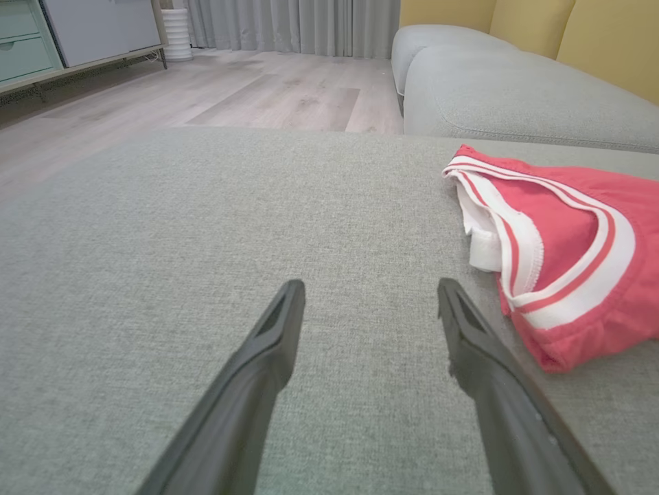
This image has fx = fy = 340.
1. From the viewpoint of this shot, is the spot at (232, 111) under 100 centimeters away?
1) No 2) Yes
1) No
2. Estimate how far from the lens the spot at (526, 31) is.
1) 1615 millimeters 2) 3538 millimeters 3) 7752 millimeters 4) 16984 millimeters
1) 1615 millimeters
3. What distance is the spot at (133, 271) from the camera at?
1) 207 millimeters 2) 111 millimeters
1) 207 millimeters
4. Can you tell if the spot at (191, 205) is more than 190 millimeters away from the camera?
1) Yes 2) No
1) Yes
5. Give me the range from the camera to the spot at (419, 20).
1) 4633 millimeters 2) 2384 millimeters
2) 2384 millimeters
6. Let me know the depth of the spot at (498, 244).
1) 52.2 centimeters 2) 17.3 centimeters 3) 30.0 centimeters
2) 17.3 centimeters
